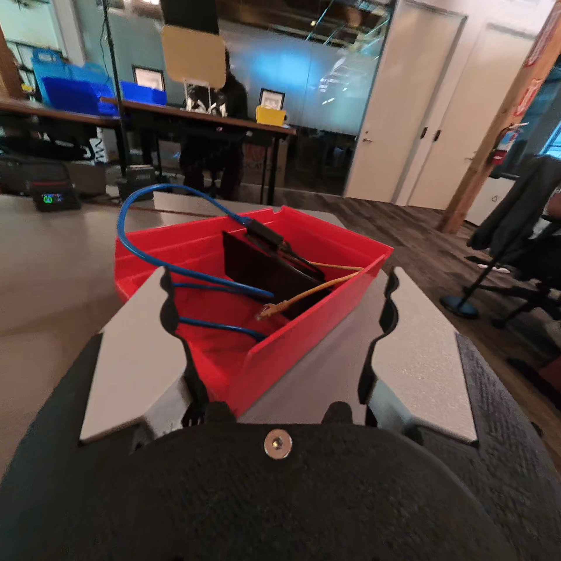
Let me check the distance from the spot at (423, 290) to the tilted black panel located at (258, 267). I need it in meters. 1.870
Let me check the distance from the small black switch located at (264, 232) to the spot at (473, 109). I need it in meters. 5.062
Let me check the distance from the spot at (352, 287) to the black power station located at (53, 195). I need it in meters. 0.633
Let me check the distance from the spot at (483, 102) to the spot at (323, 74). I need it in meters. 2.500
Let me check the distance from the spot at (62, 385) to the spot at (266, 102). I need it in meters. 2.838
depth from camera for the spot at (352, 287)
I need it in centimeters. 26.4
